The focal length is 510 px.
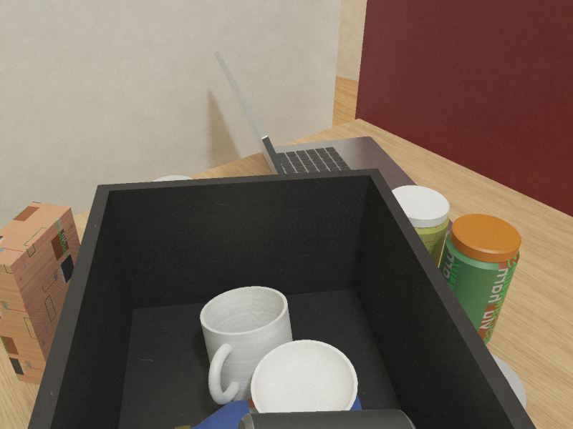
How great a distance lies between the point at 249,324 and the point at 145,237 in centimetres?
14.8

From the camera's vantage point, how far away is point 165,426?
0.489 m

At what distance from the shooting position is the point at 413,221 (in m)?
0.570

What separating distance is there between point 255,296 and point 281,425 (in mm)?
199

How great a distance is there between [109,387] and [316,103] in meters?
0.825

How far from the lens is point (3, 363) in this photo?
55.0 centimetres

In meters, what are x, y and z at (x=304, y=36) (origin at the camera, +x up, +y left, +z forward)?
(0.359, -0.037, 1.036)

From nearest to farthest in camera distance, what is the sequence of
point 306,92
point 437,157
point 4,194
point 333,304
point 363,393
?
point 363,393 → point 333,304 → point 4,194 → point 437,157 → point 306,92

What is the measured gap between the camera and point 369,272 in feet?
1.926

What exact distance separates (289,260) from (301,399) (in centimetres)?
20.0

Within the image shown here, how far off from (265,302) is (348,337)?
117 millimetres

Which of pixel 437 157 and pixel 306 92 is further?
pixel 306 92

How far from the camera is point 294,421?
1.152 ft

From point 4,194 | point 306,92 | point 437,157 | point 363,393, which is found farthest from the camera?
point 306,92

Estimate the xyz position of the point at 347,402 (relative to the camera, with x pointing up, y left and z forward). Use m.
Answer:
(-0.155, -0.050, 0.423)

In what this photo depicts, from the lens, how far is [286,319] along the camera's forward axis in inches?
19.12

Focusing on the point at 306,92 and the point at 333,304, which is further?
the point at 306,92

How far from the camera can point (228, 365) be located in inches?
18.59

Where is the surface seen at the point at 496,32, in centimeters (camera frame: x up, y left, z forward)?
(28.3, -32.6, 80.0)

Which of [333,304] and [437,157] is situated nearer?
[333,304]

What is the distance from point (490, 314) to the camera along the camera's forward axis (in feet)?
1.787

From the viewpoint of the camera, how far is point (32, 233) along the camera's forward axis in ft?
1.546

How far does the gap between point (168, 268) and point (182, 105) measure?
16.96 inches
